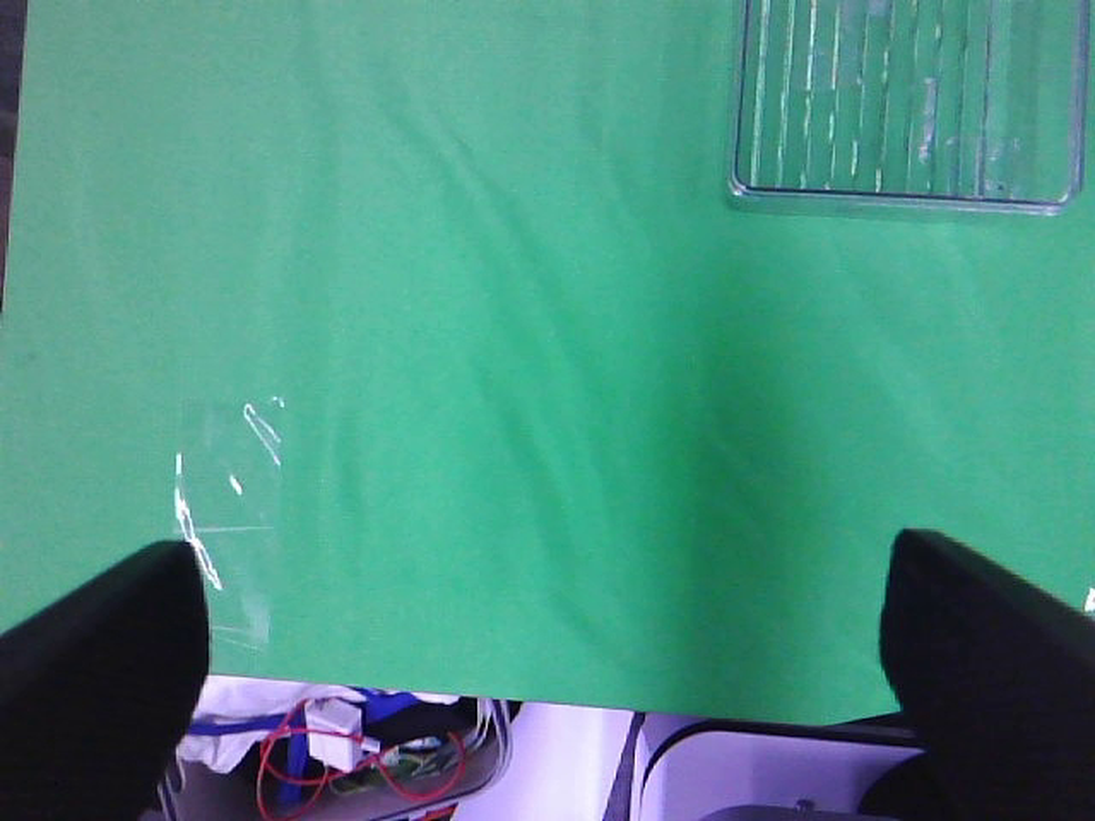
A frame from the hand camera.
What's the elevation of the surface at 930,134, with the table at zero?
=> about 0.000 metres
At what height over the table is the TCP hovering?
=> about 0.262 metres
